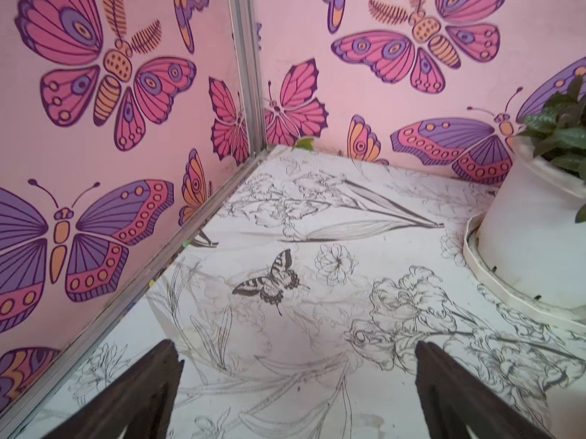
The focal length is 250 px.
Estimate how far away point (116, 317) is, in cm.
30.3
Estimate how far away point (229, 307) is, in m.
0.289
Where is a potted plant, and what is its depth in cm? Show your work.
Position in the image: (570, 231)
Opposite edges: (569, 82), (569, 308)
Apparent size = 308 - 82 = 226 px
Real size ≈ 21.9 cm
Distance = focal length * real size / apparent size = 250 * 21.9 / 226 = 24.2 cm
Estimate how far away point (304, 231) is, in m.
0.374
